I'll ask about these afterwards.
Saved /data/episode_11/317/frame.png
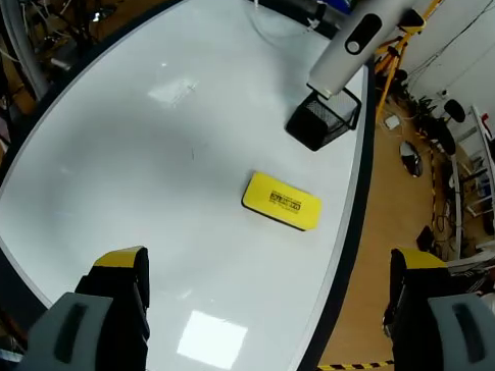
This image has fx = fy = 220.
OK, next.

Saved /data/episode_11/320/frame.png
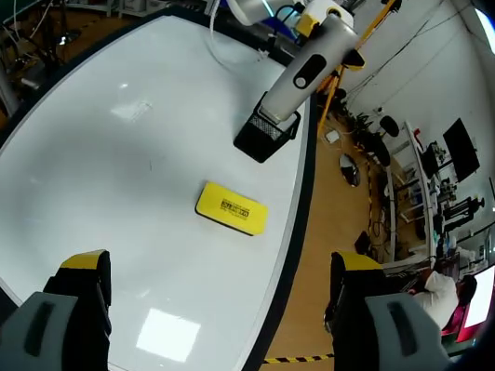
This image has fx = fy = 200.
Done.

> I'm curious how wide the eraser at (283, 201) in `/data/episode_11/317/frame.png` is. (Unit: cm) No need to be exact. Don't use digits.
five centimetres
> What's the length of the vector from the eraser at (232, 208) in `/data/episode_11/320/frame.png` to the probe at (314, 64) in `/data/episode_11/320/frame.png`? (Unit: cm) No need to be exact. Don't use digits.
twenty-three centimetres
